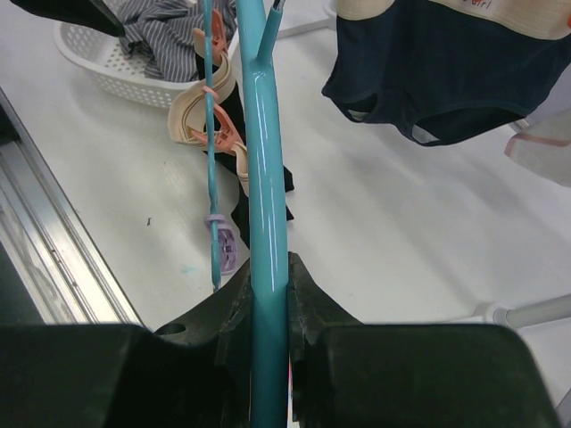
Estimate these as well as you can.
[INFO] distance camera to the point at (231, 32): 55.6 centimetres.
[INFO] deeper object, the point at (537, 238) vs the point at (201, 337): The point at (537, 238).
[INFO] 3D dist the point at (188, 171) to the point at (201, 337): 46.9 centimetres.
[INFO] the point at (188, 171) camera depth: 51.1 centimetres.
